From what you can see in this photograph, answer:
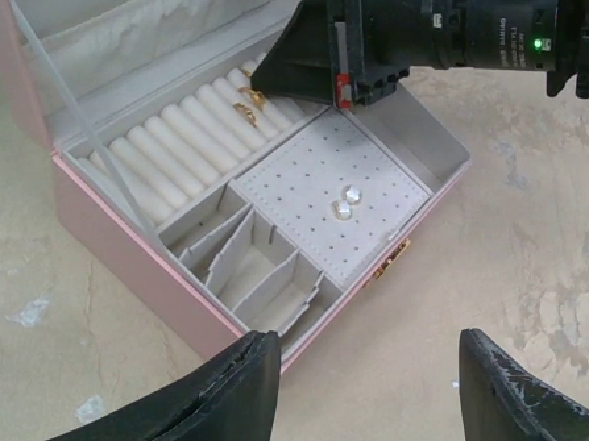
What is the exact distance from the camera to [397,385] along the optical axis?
412 millimetres

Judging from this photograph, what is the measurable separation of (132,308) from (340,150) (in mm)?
171

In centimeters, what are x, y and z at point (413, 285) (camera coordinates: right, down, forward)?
(9.7, 5.3, 45.4)

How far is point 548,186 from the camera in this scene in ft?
1.82

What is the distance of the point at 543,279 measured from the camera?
1.635 feet

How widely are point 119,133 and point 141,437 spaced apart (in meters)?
0.30

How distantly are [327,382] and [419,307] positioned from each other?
102mm

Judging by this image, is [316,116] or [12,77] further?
[316,116]

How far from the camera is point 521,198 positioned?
535 mm

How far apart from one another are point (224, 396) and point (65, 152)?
0.26 meters

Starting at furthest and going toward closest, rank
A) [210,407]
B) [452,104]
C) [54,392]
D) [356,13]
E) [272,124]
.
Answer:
[452,104]
[272,124]
[54,392]
[356,13]
[210,407]

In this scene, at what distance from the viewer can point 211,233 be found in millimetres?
337

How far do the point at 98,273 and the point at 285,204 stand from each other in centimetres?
12.8

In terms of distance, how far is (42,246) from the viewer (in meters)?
0.39

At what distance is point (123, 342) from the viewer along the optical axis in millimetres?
373

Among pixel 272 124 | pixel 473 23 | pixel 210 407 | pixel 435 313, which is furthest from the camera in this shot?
pixel 435 313

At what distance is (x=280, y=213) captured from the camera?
358 millimetres

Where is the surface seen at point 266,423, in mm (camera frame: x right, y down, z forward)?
(-6, 48, 135)

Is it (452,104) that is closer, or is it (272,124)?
(272,124)

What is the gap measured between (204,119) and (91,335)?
0.15m

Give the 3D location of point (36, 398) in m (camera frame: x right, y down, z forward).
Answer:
(-0.144, 0.102, 0.346)

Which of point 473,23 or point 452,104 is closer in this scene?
point 473,23

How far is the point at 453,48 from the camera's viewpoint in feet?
0.98
